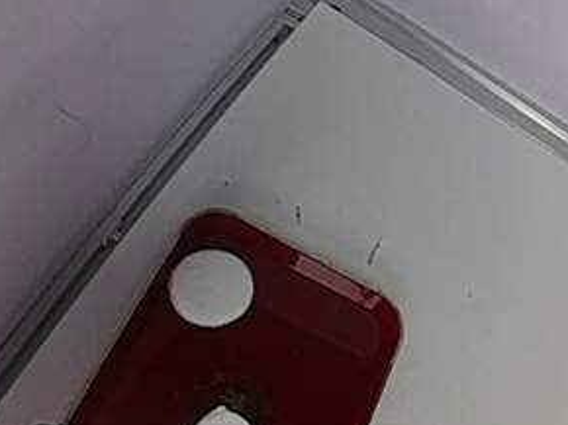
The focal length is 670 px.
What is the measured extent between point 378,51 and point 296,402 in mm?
324

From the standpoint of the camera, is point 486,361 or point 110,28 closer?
point 110,28

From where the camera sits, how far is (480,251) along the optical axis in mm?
527

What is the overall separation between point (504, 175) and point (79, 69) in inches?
15.59

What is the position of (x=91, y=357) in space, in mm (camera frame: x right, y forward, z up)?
(-128, 425, -97)

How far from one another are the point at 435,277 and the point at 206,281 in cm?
17.8

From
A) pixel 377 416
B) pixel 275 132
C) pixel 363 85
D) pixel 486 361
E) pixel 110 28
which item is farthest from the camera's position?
pixel 363 85

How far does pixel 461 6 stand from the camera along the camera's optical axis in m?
0.573

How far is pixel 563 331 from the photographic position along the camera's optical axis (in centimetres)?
51.1

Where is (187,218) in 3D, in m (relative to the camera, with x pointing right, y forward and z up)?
(-0.070, 0.482, -0.005)

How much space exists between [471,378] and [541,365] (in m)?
0.066

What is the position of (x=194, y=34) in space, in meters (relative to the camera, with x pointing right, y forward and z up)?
(-0.059, 0.418, 0.114)

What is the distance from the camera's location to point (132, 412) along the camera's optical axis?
412 millimetres

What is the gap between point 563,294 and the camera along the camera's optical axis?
52.8 cm

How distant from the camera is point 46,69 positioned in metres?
0.273

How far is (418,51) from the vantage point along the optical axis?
0.610 metres

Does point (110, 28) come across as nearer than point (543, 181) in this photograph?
Yes

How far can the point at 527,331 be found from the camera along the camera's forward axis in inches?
19.90

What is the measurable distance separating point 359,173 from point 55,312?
0.258 metres

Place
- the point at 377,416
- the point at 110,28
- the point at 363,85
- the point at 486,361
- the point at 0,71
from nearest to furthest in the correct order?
1. the point at 0,71
2. the point at 110,28
3. the point at 377,416
4. the point at 486,361
5. the point at 363,85

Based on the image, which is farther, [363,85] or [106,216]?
[363,85]

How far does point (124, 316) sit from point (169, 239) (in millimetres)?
65

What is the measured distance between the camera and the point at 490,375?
19.03 inches
